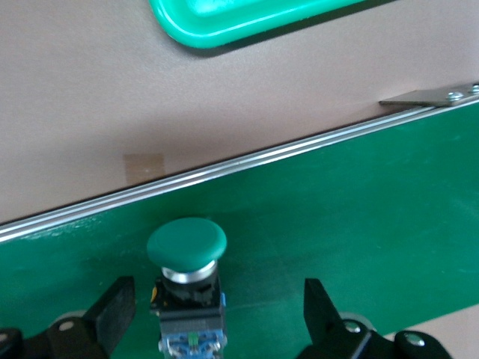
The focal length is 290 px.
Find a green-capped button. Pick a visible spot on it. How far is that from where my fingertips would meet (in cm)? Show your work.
Where the fingertips would meet: at (222, 286), depth ≈ 16.4 cm
Green-capped button: at (187, 246), depth ≈ 14.1 cm
Forward = object depth - fingertip depth = 14.1 - 16.4 = -2.3 cm
Right of the fingertips ≈ -1.5 cm
Down from the fingertips ≈ -2.8 cm
Straight-line distance = √(forward² + right² + down²) = √((-2.3)² + (-1.5)² + (-2.8)²) = 3.9 cm
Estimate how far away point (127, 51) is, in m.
0.194
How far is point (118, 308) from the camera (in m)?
0.130
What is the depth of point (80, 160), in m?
0.210
